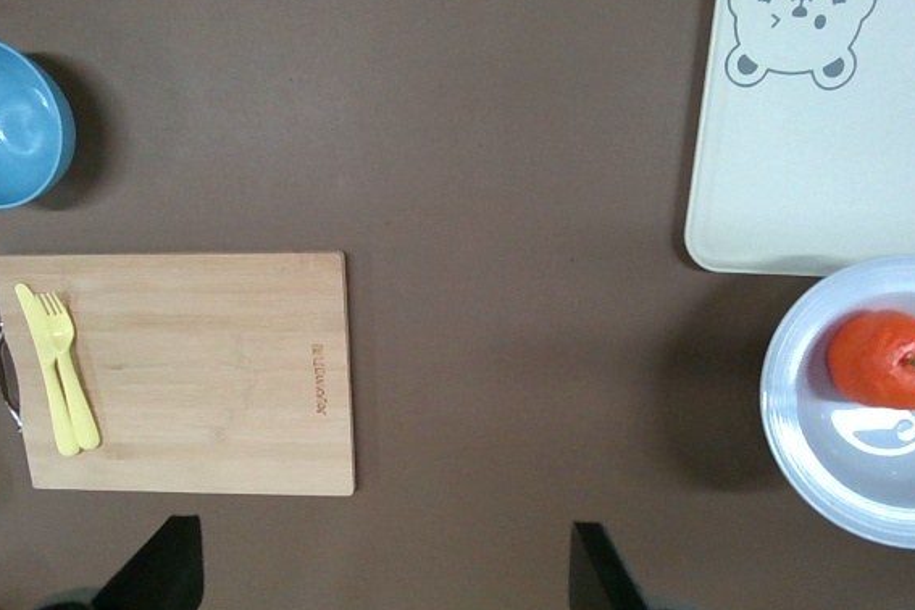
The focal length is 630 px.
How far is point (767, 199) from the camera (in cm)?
53.3
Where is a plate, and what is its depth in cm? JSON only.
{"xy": [860, 462], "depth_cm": 58.0}
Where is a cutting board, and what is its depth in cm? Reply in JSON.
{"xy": [212, 357], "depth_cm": 58.4}
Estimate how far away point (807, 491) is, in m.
0.545
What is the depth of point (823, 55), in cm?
50.4
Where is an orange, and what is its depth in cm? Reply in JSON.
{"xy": [881, 357], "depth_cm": 49.3}
